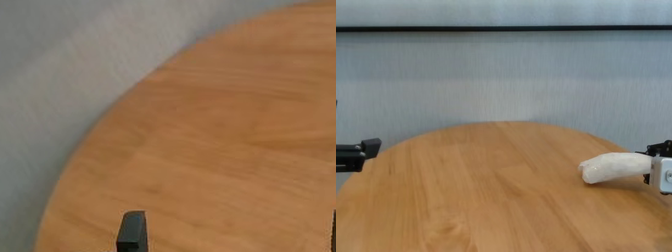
**Question:** depth of the surface at (x=324, y=69)
A rough figure will do.
**Answer:** 56 cm.

**Question:** How much distance lies between the surface at (x=11, y=52) and the surface at (x=30, y=160), point to point? A rough figure will do.
**Answer:** roughly 15 cm

**Question:** Answer this for the image: the surface at (x=164, y=186) closer to the camera than the surface at (x=155, y=96)? True or false?
**Answer:** True

**Question:** Pick the nearer of the surface at (x=35, y=140) and the surface at (x=292, y=129).
**Answer:** I'd say the surface at (x=292, y=129).

**Question:** Give the depth of the surface at (x=11, y=52) relative to the camera. A rough figure will do.
**Answer:** Looks like 61 cm.

**Question:** So how far away from us is the surface at (x=30, y=160) in this picture? A rough figure will do.
**Answer:** The depth is 68 cm.

**Question:** how far is it the surface at (x=155, y=96) to the surface at (x=324, y=69)
A rough figure will do.
**Answer:** Somewhere around 24 cm.

